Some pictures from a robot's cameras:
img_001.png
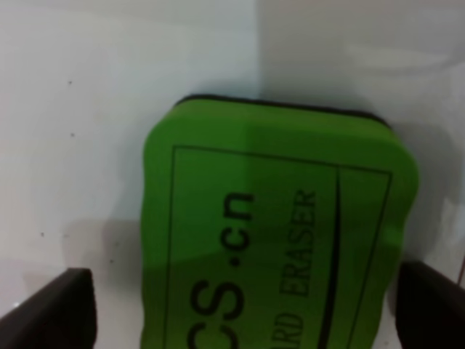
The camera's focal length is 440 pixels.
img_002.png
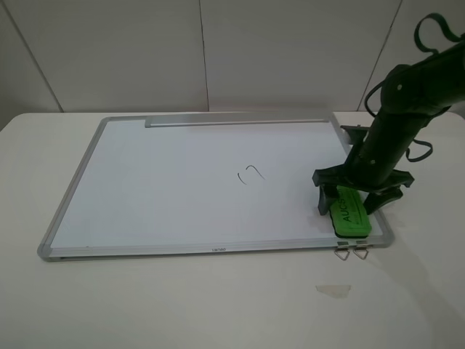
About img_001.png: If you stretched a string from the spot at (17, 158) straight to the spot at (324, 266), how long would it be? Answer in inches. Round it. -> Approximately 4 in.
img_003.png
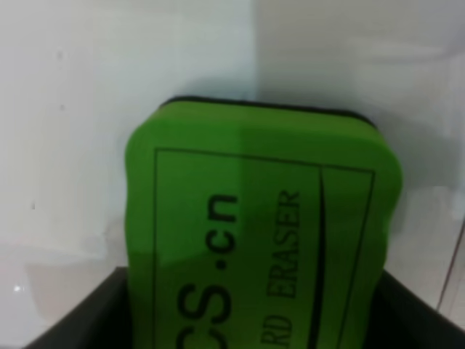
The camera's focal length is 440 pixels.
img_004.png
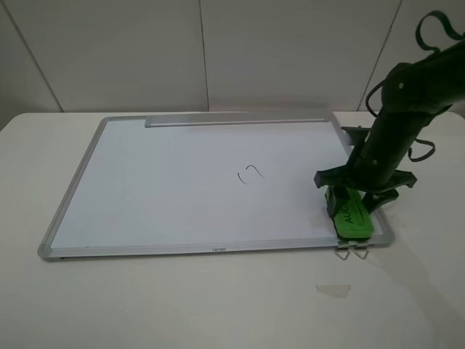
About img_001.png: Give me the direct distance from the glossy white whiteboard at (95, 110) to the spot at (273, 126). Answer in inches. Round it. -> Approximately 2 in.
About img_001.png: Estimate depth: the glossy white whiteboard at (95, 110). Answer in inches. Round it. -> Approximately 5 in.
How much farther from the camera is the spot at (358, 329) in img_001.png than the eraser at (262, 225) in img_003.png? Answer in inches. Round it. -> 1 in.
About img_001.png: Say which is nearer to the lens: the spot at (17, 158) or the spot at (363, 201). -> The spot at (363, 201).
